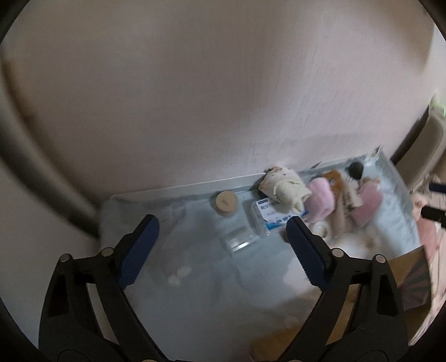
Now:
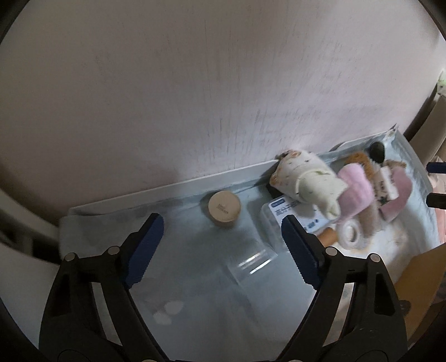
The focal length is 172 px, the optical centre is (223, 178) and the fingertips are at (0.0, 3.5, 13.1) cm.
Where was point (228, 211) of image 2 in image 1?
[229, 205]
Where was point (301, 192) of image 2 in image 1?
[277, 194]
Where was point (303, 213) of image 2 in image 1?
[280, 210]
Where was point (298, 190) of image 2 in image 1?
[275, 193]
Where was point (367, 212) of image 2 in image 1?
[335, 216]
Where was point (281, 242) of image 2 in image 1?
[265, 231]
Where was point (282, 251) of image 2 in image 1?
[265, 237]
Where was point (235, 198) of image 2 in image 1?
[234, 196]
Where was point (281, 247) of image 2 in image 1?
[265, 234]
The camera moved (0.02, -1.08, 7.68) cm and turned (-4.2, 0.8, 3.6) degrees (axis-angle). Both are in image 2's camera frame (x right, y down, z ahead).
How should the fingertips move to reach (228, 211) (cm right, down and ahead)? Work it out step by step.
Same point in image 1: (229, 205)
Lens distortion: small
With the camera's turn undone = (229, 205) rotated by (4.2, -0.8, -3.6) degrees = (228, 192)
Disparity in y = 192 - 211 = -19 px
Pixels from centre = 192 - 178 = 14 px
Depth = (focal length * move down - pixels from centre * move ahead) / disparity = (172 * (-1.08) - 14 * 7.68) / (-19) = (-185.76 - 107.52) / (-19) = -293.28 / (-19) = 15.4 cm
Right of the camera = (x - centre x) * depth / focal length = (228 - 223) * 15.4 / 172 = 0.4 cm
Down from the camera = (y - centre y) * depth / focal length = (211 - 178) * 15.4 / 172 = 3.0 cm
From the fingertips = (right, down, depth) - fingertips = (0.4, 3.0, 15.4) - (0.0, 3.5, 13.1) = (0.4, -0.5, 2.3) cm
Between the fingers? no
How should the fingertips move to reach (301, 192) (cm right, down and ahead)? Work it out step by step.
Same point in image 1: (277, 194)
Lens distortion: too large to triangulate
Estimated depth ~ 14.0 cm
Right of the camera ~ 6.8 cm
Down from the camera ~ 1.2 cm
From the fingertips = (right, down, depth) - fingertips = (6.8, 1.2, 14.0) - (0.0, 3.5, 13.1) = (6.8, -2.3, 0.9) cm
Between the fingers? no
